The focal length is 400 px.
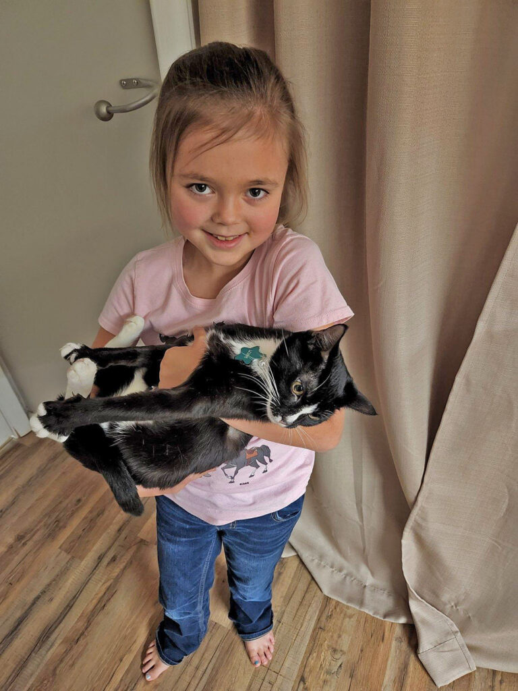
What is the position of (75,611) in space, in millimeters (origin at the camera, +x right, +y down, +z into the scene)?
(-552, 803, 1205)

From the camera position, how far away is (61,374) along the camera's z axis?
5.14 feet

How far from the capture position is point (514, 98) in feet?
2.10

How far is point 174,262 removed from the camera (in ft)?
2.48

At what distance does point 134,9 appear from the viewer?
2.84 ft

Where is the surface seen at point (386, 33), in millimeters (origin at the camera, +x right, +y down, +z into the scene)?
(186, -457, 585)

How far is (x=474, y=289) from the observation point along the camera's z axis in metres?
0.81

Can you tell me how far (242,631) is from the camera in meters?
1.11

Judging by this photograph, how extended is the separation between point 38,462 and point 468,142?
1.78 m

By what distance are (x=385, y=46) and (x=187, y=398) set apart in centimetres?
60

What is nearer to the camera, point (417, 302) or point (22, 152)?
point (417, 302)

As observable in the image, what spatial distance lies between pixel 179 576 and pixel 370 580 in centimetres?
64

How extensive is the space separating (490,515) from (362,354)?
1.54 feet

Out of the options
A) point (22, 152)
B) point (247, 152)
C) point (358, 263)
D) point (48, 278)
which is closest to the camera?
point (247, 152)

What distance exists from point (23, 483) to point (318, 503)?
3.75ft

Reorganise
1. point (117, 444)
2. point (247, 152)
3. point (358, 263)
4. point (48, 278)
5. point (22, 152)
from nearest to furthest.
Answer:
point (247, 152) → point (117, 444) → point (358, 263) → point (22, 152) → point (48, 278)

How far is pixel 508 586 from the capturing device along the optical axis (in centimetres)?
98

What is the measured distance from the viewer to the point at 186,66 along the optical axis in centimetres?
55

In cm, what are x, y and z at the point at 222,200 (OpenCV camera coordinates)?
(-5, -20, 55)

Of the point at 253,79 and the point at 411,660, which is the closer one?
the point at 253,79

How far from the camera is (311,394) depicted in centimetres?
64

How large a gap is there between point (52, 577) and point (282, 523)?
2.88 feet

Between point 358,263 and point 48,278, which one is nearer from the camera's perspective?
point 358,263
